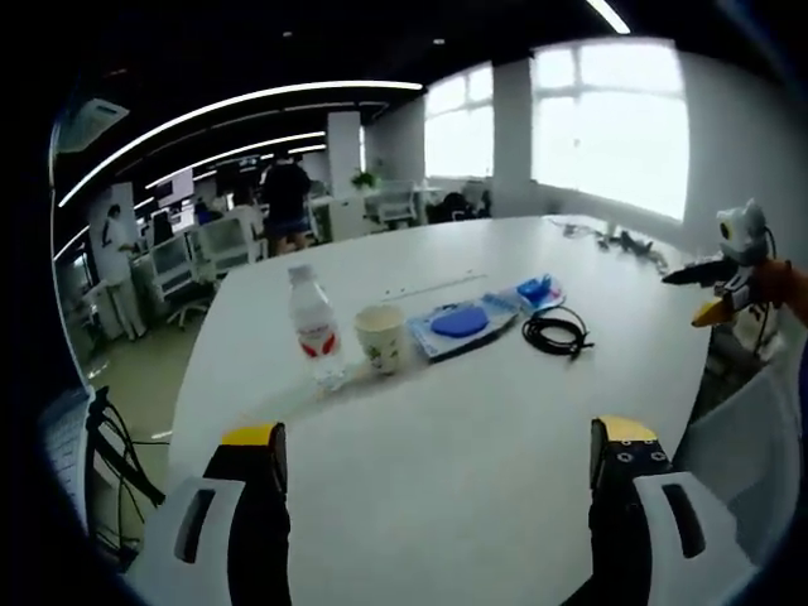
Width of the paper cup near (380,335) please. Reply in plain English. Around 0.062 metres across.
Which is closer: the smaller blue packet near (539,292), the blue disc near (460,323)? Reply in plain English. The blue disc is in front.
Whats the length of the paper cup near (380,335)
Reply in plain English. It measures roughly 0.099 metres.
